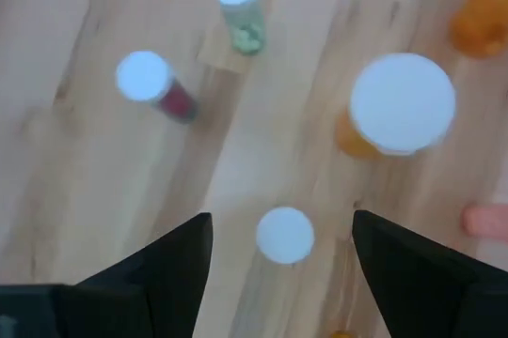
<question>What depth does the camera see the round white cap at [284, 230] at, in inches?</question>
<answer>5.6 in.</answer>
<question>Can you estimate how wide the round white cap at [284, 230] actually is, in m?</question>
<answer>0.026 m.</answer>
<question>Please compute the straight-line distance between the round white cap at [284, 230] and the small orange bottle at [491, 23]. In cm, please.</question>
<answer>17.1 cm.</answer>
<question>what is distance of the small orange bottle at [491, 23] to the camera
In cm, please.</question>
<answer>17.4 cm.</answer>
